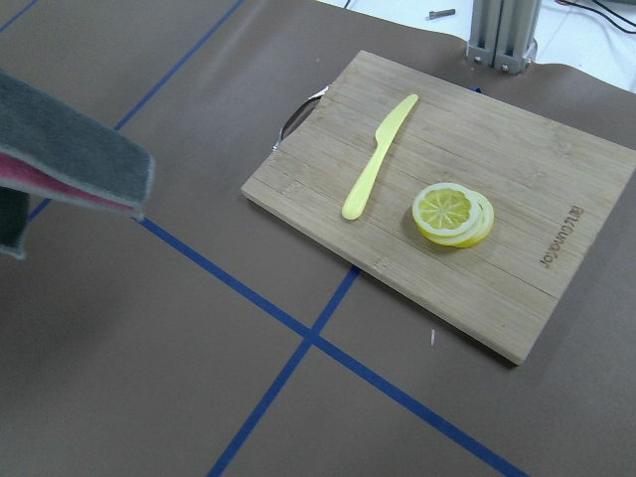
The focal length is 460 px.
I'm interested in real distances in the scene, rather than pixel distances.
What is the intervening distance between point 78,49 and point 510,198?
0.69 m

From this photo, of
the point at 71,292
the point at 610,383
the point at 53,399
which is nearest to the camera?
the point at 610,383

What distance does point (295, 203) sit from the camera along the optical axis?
1.615 ft

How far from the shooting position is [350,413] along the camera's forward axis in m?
0.40

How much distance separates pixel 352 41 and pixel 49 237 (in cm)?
46.0

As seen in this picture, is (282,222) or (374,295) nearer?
(374,295)

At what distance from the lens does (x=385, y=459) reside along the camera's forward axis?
375 millimetres

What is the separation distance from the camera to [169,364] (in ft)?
1.49

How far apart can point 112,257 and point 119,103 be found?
25.0 cm

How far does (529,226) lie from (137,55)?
1.976ft

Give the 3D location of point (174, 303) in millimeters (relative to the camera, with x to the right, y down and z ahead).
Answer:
(-152, 70, 484)

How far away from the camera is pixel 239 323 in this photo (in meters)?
0.46

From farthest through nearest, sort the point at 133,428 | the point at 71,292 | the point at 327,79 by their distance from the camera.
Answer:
the point at 327,79 > the point at 71,292 > the point at 133,428

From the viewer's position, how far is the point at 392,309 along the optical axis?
1.420ft

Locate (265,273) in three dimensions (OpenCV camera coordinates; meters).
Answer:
(-0.055, 0.038, 0.477)

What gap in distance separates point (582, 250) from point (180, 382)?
1.278ft

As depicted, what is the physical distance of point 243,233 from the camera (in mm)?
507

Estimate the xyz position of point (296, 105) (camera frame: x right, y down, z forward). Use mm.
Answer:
(-28, -165, 578)

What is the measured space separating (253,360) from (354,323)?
0.334ft

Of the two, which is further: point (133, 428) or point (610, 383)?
point (133, 428)

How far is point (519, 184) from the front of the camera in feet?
1.47

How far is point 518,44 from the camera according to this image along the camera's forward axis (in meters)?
0.49

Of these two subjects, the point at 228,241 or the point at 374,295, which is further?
the point at 228,241
